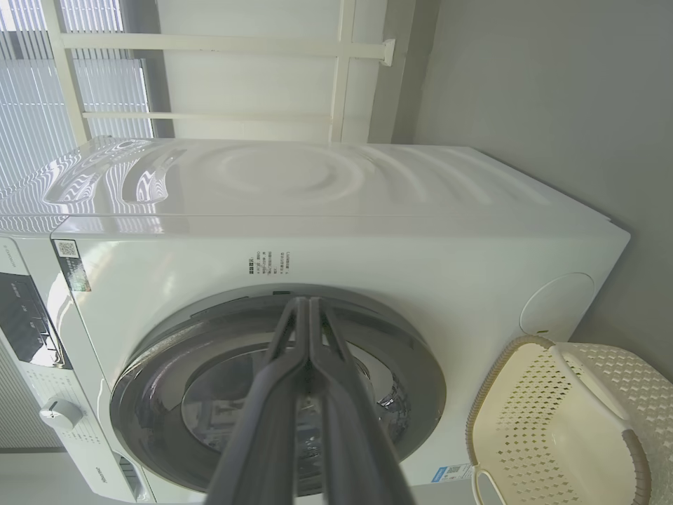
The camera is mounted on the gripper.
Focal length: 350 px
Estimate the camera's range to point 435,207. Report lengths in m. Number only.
0.493

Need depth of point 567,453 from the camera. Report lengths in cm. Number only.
57.9

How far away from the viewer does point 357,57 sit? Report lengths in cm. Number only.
118.9

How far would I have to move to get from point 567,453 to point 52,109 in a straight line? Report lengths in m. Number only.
1.720

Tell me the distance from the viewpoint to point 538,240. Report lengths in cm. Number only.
44.6

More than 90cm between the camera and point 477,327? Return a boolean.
False

